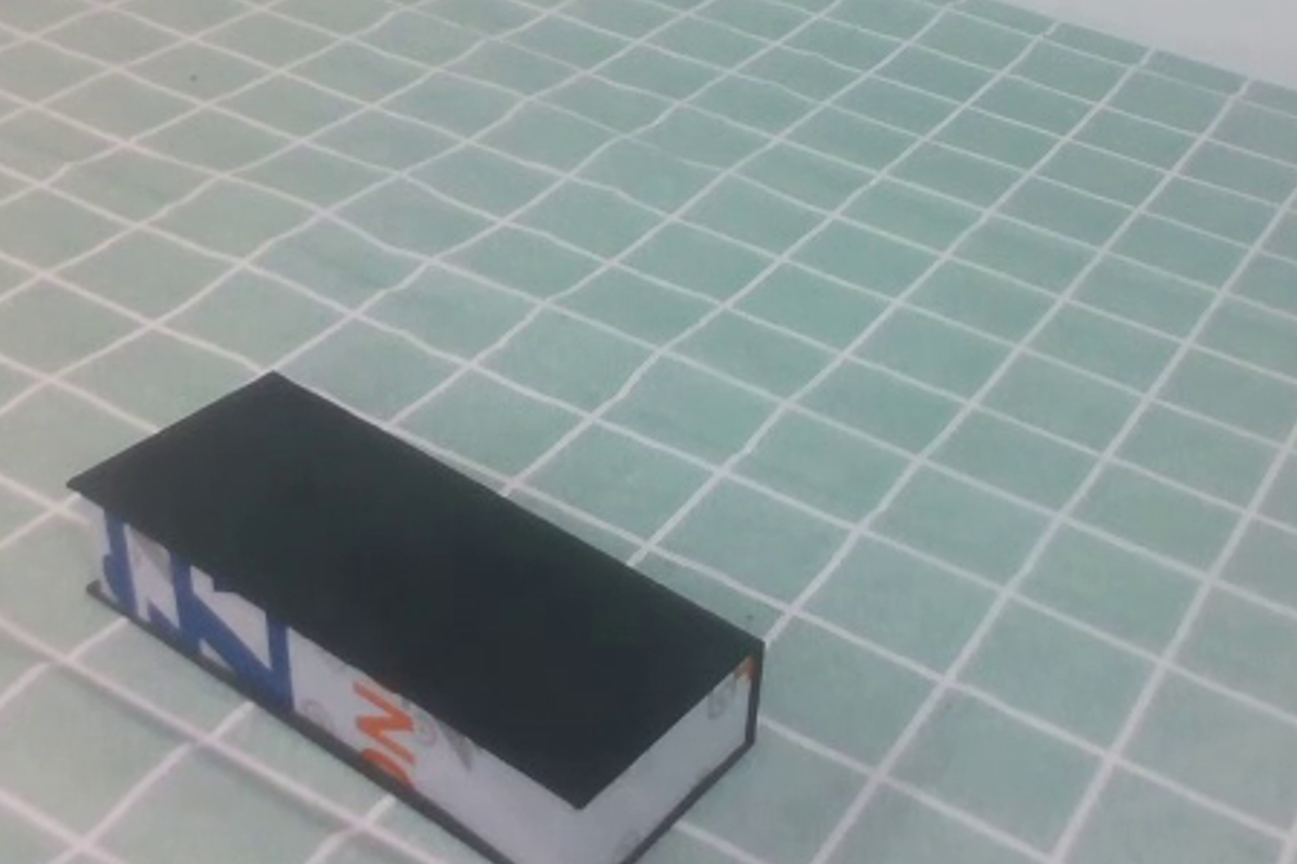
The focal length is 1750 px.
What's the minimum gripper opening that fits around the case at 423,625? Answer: 7.4 cm or so.
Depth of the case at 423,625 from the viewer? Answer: 42.7 cm from the camera.
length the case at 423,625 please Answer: Maybe 17.2 cm.
